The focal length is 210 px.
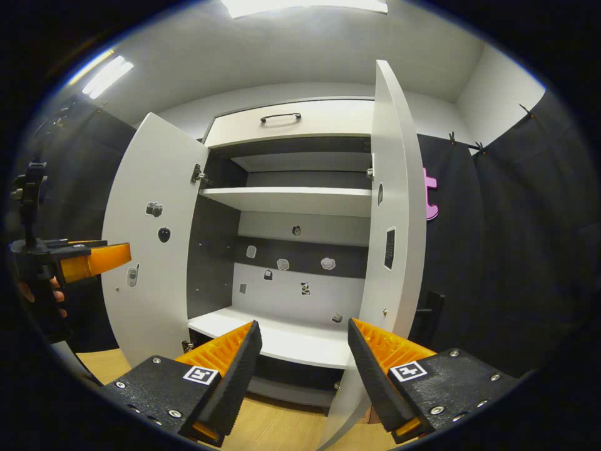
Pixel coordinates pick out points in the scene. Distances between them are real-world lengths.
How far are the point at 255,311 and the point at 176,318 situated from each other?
340 millimetres

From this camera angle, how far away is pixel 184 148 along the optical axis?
46.7 cm

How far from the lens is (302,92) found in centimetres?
140.4

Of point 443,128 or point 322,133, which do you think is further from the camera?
point 443,128

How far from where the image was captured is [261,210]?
0.749 metres

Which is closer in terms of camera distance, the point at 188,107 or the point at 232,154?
the point at 232,154

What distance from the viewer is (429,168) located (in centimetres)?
84.7

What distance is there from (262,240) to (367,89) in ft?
5.657

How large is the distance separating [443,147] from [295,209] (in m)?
0.960

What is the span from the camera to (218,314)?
0.638 metres

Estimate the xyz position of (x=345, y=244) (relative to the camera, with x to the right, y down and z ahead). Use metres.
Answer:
(0.160, 0.077, 0.696)

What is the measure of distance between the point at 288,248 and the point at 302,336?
0.368m

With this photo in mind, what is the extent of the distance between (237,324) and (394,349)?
2.086 feet

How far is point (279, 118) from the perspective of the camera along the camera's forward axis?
1.678 ft

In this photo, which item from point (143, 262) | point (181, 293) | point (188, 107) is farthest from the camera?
point (188, 107)

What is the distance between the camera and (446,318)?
64.1 cm

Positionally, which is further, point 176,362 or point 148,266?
point 148,266

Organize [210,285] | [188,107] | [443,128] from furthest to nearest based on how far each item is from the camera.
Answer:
[188,107] → [443,128] → [210,285]

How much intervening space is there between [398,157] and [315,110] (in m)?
0.442

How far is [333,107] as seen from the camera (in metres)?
0.475

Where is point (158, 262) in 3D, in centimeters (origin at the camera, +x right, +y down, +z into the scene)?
(-37.3, 10.6, 42.2)

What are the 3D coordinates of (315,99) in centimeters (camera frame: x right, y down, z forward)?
(4.5, -44.6, 50.6)

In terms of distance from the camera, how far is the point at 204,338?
0.534 m
